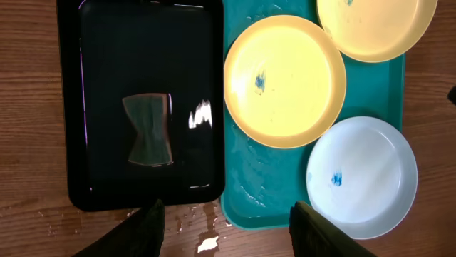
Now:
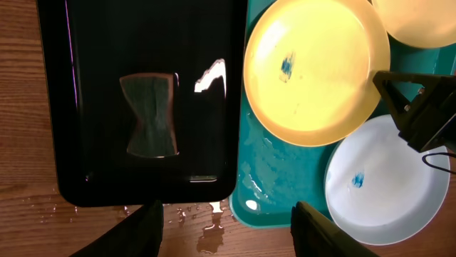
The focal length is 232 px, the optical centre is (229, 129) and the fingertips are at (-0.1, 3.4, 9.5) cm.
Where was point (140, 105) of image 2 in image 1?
[139, 119]
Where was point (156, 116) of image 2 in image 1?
[153, 128]
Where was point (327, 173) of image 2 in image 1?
[308, 174]
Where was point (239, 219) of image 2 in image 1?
[232, 223]
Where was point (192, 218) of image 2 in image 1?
[189, 225]
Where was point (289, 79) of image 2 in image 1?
[263, 92]
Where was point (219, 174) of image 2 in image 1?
[211, 180]
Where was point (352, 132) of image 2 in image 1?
[324, 132]
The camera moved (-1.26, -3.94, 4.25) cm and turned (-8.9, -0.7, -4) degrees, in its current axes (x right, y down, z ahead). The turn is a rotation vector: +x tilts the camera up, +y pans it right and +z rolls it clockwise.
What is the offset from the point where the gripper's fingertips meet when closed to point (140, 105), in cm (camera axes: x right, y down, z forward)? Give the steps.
Same point in image 1: (139, 119)
Lens distortion: small
Corrected for the turn = (139, 119) rotated by (8.9, 0.7, 4) degrees = (143, 76)
Shift in y = 76 − 105 = -29 px
Pixels from centre = 76 − 129 = -53 px
Depth = (focal length × move down − pixels from centre × move ahead) / shift = (232 × (-3.94) − (-53) × 4.25) / (-29) = (-914.08 − (-225.25)) / (-29) = -688.83 / (-29) = 23.8 cm
Right of the camera = (x − centre x) × depth / focal length = (140 − 229) × 23.8 / 232 = -9.1 cm
Down from the camera = (y − centre y) × depth / focal length = (105 − 129) × 23.8 / 232 = -2.5 cm
From the fingertips = (right, down, depth) − fingertips = (-9.1, -2.5, 23.8) − (-0.1, 3.4, 9.5) = (-9.0, -5.9, 14.3) cm
Would the fingertips close on that exact spot? no
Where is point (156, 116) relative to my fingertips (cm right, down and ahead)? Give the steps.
Same point in image 1: (153, 128)
Lens distortion: small
Corrected for the turn = (153, 128) rotated by (8.9, 0.7, 4) degrees = (157, 86)
Shift in y = 86 − 116 = -30 px
Pixels from centre = 86 − 129 = -43 px
Depth = (focal length × move down − pixels from centre × move ahead) / shift = (232 × (-3.94) − (-43) × 4.25) / (-30) = (-914.08 − (-182.75)) / (-30) = -731.33 / (-30) = 24.4 cm
Right of the camera = (x − centre x) × depth / focal length = (156 − 229) × 24.4 / 232 = -7.7 cm
Down from the camera = (y − centre y) × depth / focal length = (116 − 129) × 24.4 / 232 = -1.4 cm
From the fingertips = (right, down, depth) − fingertips = (-7.7, -1.4, 24.4) − (-0.1, 3.4, 9.5) = (-7.6, -4.8, 14.9) cm
Would the fingertips close on that exact spot? no
